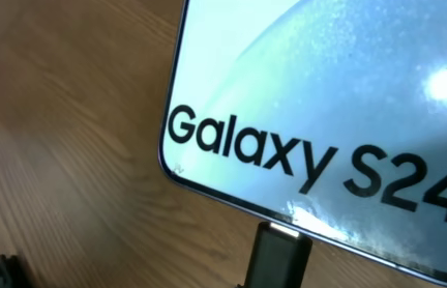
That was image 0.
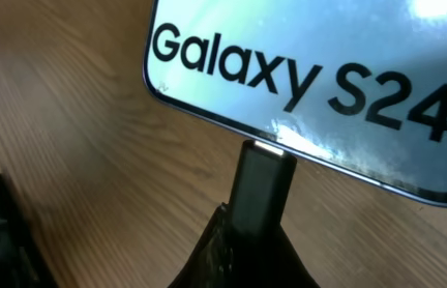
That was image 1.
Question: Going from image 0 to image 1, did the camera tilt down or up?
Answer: down

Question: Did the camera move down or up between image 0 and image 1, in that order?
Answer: down

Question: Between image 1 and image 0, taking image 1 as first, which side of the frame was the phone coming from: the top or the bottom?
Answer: the top

